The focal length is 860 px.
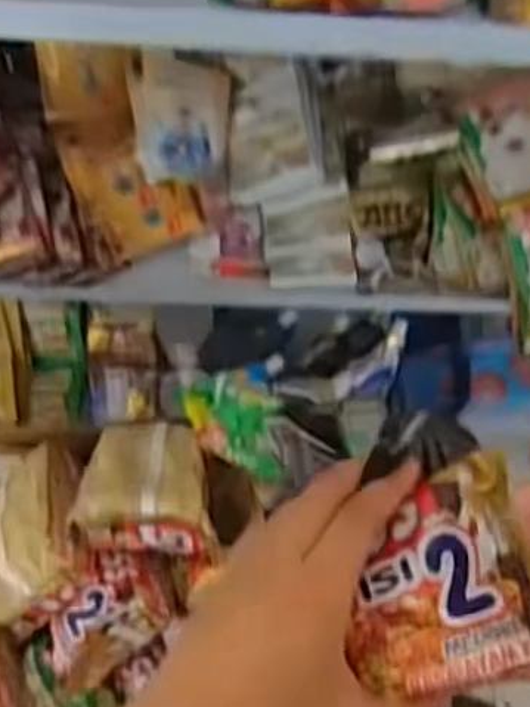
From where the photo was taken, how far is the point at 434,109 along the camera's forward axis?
2.897 ft

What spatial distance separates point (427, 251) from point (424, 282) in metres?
0.03

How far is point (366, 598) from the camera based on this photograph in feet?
1.17

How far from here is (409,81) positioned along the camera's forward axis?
89.2 centimetres

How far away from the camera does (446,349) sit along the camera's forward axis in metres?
1.22

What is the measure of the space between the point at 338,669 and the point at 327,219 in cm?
61.7

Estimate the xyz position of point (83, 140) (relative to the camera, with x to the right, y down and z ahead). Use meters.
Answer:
(-0.167, -0.190, 0.907)

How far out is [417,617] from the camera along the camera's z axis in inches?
13.52

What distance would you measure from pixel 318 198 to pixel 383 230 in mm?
77

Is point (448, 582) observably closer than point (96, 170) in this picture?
Yes

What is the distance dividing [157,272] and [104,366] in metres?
0.35

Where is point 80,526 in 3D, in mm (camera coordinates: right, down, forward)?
(-137, 131, 646)

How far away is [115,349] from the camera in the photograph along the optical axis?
121.4 cm

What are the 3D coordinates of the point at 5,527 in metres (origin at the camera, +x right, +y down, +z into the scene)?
(-0.199, 0.137, 0.674)

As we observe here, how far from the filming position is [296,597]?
13.11 inches

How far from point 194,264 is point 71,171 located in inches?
5.34

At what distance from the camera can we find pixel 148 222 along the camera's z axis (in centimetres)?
88.6

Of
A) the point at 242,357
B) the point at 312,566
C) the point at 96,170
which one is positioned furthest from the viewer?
the point at 242,357

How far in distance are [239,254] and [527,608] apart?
0.59m

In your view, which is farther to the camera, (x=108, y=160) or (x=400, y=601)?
(x=108, y=160)

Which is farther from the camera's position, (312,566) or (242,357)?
(242,357)

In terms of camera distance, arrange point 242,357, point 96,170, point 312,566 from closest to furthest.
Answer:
1. point 312,566
2. point 96,170
3. point 242,357

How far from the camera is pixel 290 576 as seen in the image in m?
0.34
